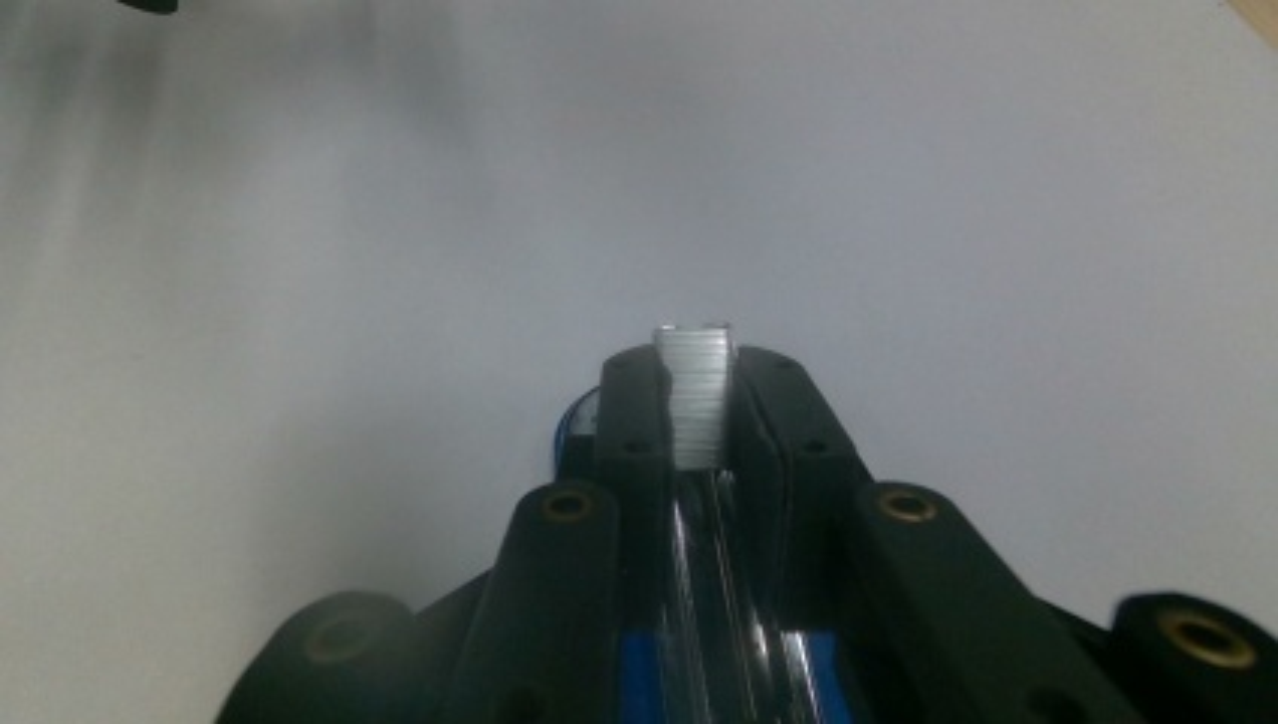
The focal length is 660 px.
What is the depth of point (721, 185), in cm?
19.8
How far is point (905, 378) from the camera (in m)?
0.164
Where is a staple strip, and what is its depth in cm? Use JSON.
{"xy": [694, 390], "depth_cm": 10.4}
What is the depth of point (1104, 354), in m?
0.168
